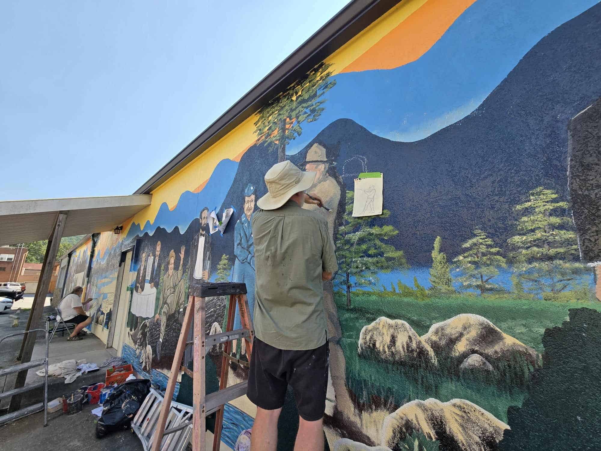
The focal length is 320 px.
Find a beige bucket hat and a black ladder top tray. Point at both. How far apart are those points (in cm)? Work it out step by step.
Beige bucket hat: at (283, 184), depth: about 151.8 cm
Black ladder top tray: at (217, 289), depth: about 174.9 cm
Offset across the image: about 66.7 cm
Depth offset = 174.9 - 151.8 = 23.1 cm
Total distance = sqrt(offset across the image^2 + depth offset^2) = sqrt(66.7^2 + 23.1^2) = 70.6 cm
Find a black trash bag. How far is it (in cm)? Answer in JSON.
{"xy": [122, 406], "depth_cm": 273.3}
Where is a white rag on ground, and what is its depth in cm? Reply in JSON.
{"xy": [64, 369], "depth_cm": 372.5}
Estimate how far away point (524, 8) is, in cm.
128.7
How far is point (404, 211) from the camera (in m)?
1.484
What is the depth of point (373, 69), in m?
1.730
